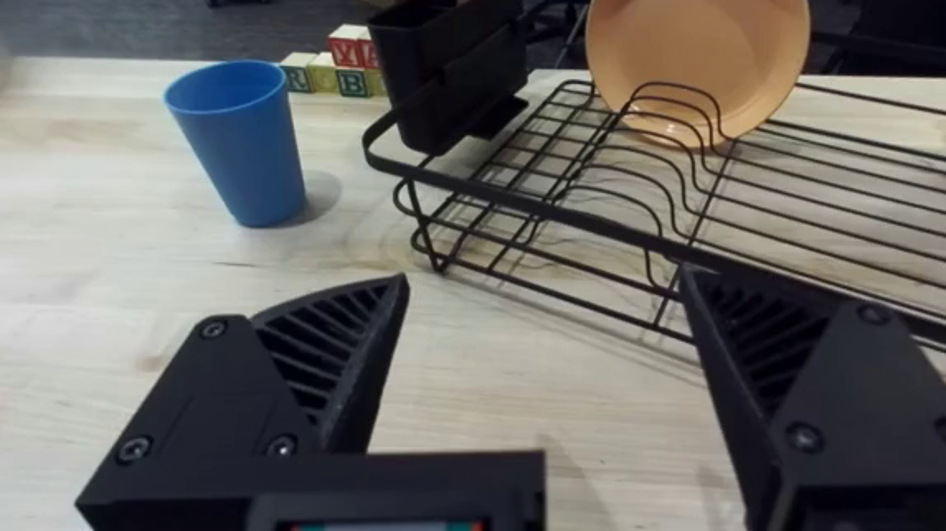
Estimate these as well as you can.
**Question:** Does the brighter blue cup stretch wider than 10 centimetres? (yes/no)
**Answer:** no

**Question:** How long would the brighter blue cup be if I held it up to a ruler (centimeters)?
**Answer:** 12.1 centimetres

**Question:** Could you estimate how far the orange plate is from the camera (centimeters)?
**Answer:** 49.8 centimetres

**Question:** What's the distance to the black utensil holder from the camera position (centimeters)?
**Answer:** 42.1 centimetres

